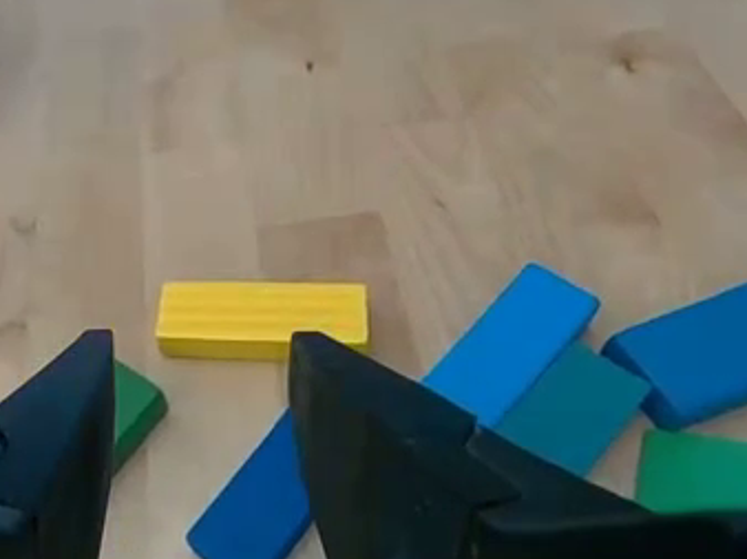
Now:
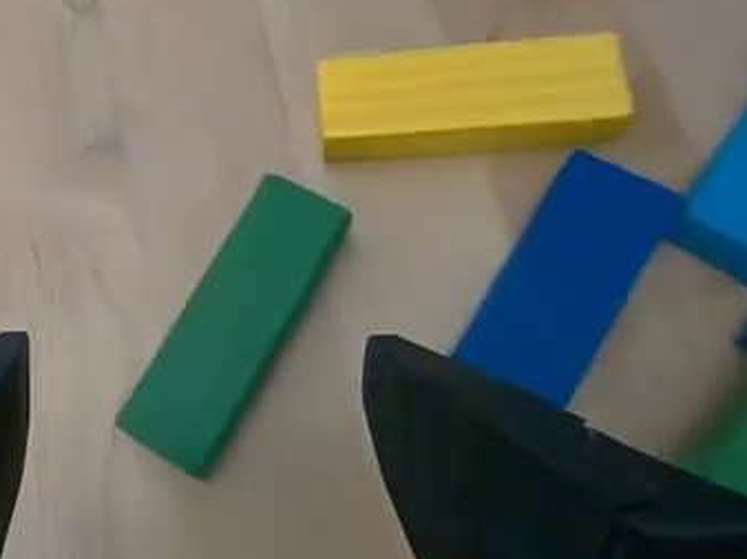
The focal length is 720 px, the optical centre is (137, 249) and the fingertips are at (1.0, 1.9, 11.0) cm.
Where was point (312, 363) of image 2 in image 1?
[120, 513]
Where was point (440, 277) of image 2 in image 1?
[228, 448]
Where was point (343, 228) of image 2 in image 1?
[159, 403]
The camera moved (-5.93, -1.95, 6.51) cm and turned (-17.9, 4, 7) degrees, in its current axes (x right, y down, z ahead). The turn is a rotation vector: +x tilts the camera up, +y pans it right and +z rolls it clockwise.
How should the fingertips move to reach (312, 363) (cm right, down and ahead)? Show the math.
Same point in image 1: (120, 513)
Lens distortion: small
With the camera's turn undone = (120, 513) rotated by (17.9, -4, -7) degrees = (89, 281)
Disparity in x = 89 - 312 = -223 px
Pixels from centre = 89 - 137 = -48 px
Depth = (focal length * move right - pixels from centre * move ahead) / disparity = (720 * (-5.93) - (-48) * 6.51) / (-223) = (-4269.6 - (-312.48)) / (-223) = -3957.12 / (-223) = 17.7 cm
Right of the camera = (x - centre x) * depth / focal length = (312 - 137) * 17.7 / 720 = 4.3 cm
Down from the camera = (y - centre y) * depth / focal length = (363 - 249) * 17.7 / 720 = 2.8 cm
Offset = (right, down, depth) - fingertips = (4.3, 2.8, 17.7) - (1.0, 1.9, 11.0) = (3.3, 0.9, 6.7) cm
Would the fingertips close on that exact spot? no
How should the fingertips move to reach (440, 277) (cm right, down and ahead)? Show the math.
Same point in image 1: (228, 448)
Lens distortion: small
With the camera's turn undone = (228, 448) rotated by (17.9, -4, -7) degrees = (184, 209)
Disparity in x = 184 - 440 = -256 px
Pixels from centre = 184 - 137 = 47 px
Depth = (focal length * move right - pixels from centre * move ahead) / disparity = (720 * (-5.93) - 47 * 6.51) / (-256) = (-4269.6 - 305.97) / (-256) = -4575.57 / (-256) = 17.9 cm
Right of the camera = (x - centre x) * depth / focal length = (440 - 137) * 17.9 / 720 = 7.5 cm
Down from the camera = (y - centre y) * depth / focal length = (277 - 249) * 17.9 / 720 = 0.7 cm
Offset = (right, down, depth) - fingertips = (7.5, 0.7, 17.9) - (1.0, 1.9, 11.0) = (6.5, -1.2, 6.9) cm
Would the fingertips close on that exact spot? no
